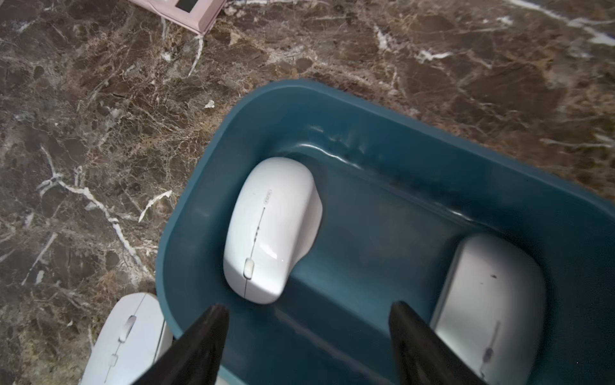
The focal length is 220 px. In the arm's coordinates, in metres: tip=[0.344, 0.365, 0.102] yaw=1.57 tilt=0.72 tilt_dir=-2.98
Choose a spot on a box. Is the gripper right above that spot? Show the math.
Box: pixel (199, 206)
Going straight down, the gripper lands at: (320, 287)
Offset right in the image: about -0.076 m
Offset up in the image: about 0.052 m
Image right, in the arm's axes = (cos(yaw), sin(yaw)) = (cos(1.57), sin(1.57)) = (0.001, 1.000)
Image up, in the arm's axes = (-sin(yaw), cos(yaw)) = (-1.000, 0.001)
Move = offset right * image right + offset up * image up = -0.076 * (0.001, 1.000) + 0.052 * (-1.000, 0.001) = (-0.052, -0.076) m
New position = tip + move = (0.344, 0.365) + (-0.052, -0.076) = (0.292, 0.289) m
Distance to move = sqrt((-0.052)^2 + (-0.076)^2) = 0.092 m
Lined up (within 0.02 m)? 0.092 >= 0.02, so no
